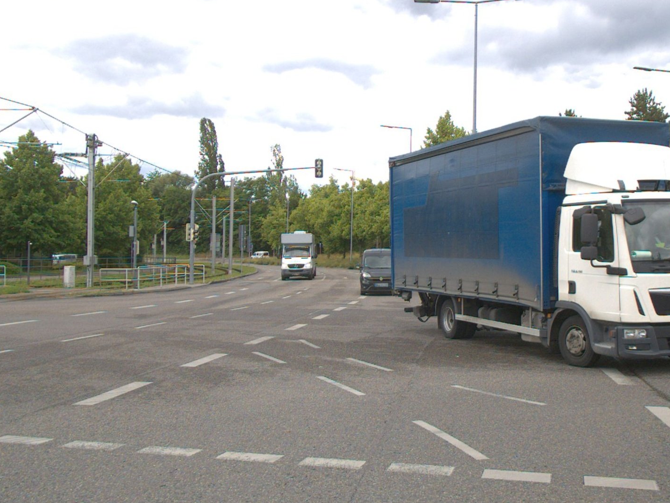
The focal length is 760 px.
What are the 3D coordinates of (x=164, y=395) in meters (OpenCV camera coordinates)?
(-1.98, 1.59, 9.03)

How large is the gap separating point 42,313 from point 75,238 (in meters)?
42.4

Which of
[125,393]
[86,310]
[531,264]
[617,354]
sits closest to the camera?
[125,393]

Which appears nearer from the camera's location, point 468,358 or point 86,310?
point 468,358

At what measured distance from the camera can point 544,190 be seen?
12.0 meters

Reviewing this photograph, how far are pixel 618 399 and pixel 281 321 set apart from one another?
12320 mm

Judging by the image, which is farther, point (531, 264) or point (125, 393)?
point (531, 264)

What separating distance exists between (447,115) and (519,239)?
39.9m

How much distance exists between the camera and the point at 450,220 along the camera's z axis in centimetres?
1459

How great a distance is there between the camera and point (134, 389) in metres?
9.32

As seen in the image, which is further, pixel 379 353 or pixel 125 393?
pixel 379 353

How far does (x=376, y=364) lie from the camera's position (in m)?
11.4

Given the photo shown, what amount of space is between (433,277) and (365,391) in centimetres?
653

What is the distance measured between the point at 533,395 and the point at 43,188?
2378 inches

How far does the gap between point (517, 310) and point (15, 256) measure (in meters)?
68.5

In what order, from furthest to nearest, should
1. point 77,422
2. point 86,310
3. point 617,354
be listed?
point 86,310 → point 617,354 → point 77,422

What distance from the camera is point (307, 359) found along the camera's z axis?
12.1 metres

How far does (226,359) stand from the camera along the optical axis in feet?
40.1

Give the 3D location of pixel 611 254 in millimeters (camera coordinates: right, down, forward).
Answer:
(3893, 45, 10441)

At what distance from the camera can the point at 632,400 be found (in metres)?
8.34

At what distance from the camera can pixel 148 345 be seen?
14513 millimetres

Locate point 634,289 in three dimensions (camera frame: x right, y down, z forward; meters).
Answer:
(4.17, 0.50, 10.31)

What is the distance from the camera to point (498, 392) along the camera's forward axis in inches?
352
